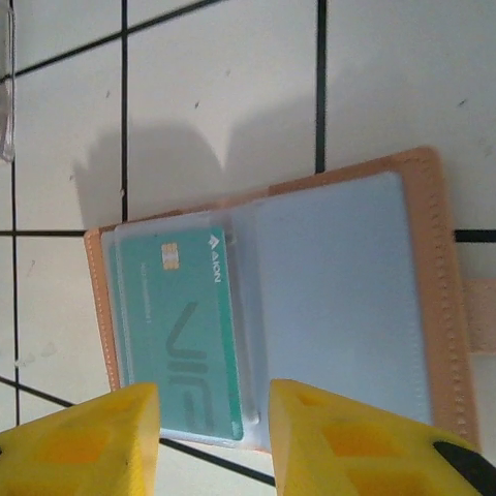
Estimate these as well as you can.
For alignment with the teal-green credit card located at 177,331, the direction of travel is left.
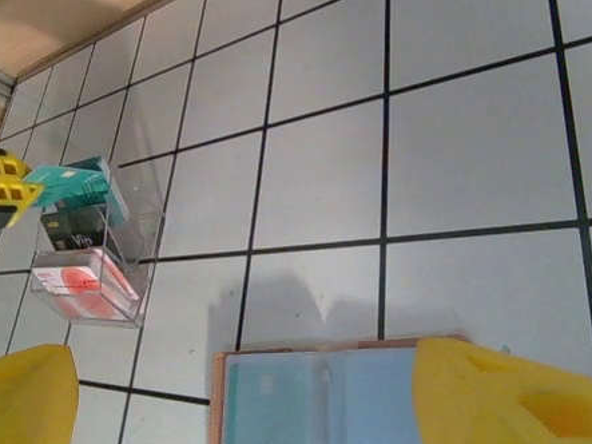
For alignment with the teal card located at 67,175, the direction of travel is left.
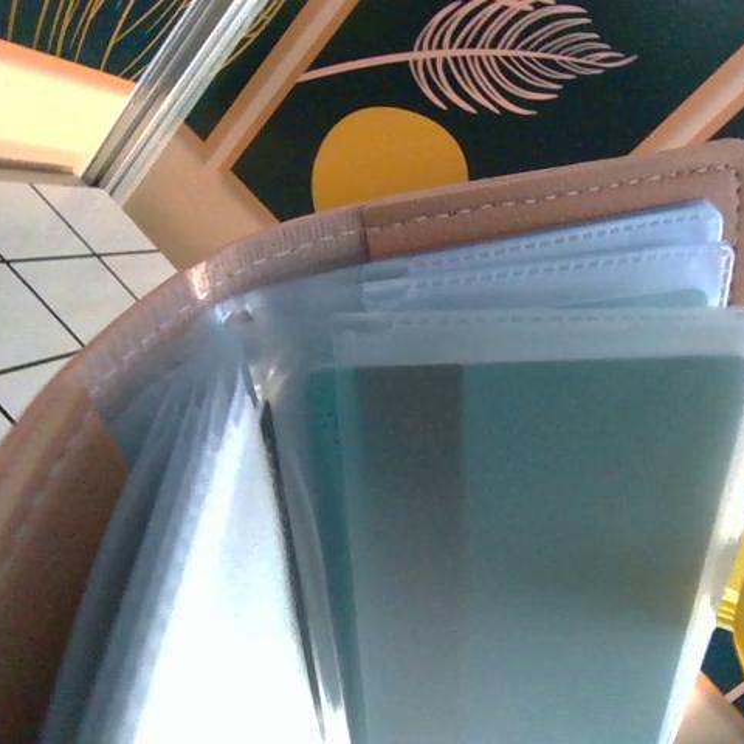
For alignment with the teal card located at 586,510, the direction of travel is right.
